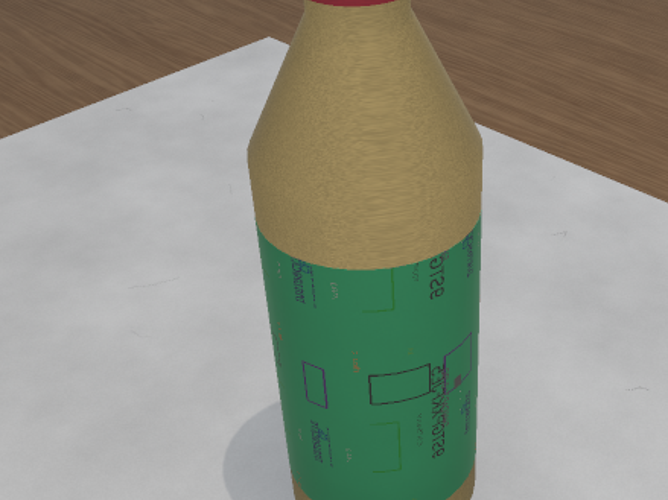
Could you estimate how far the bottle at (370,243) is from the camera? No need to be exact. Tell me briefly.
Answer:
0.25m or so.
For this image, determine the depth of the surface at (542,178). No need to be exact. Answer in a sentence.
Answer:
It's 0.50m away.
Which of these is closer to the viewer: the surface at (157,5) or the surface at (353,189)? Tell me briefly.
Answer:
Going with the surface at (353,189).
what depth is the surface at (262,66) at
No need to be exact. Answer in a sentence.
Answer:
I'd estimate 0.62m.
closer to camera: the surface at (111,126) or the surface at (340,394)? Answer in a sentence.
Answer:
The surface at (340,394) is nearer.
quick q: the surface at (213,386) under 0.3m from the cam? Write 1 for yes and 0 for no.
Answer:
0
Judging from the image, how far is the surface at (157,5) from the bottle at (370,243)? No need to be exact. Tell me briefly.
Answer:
About 2.38m, straight-line.
